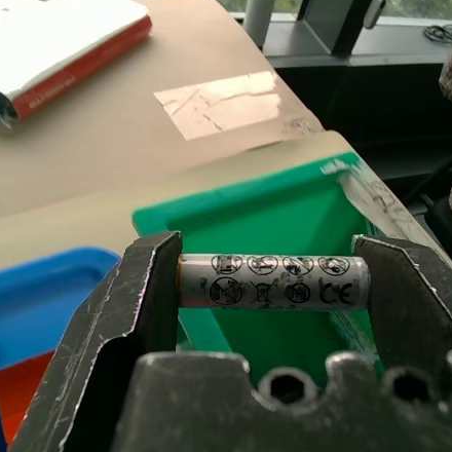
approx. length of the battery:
1.8 inches
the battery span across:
0.5 inches
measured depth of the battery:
3.9 inches
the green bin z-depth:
7.6 inches
